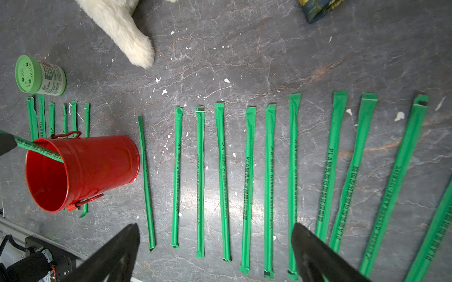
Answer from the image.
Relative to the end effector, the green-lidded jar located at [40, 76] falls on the left.
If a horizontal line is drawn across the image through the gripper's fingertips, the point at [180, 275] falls below it.
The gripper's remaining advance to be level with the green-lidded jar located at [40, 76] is 26.2 cm.
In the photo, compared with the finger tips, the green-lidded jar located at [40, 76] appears higher.
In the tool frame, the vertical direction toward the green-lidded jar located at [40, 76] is up.
